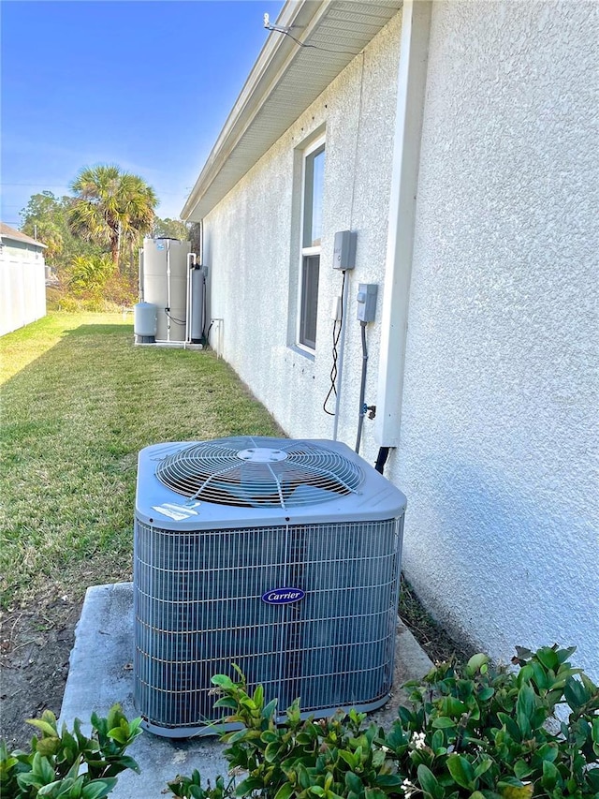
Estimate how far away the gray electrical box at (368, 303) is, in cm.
342.2
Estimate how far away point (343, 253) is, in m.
3.81
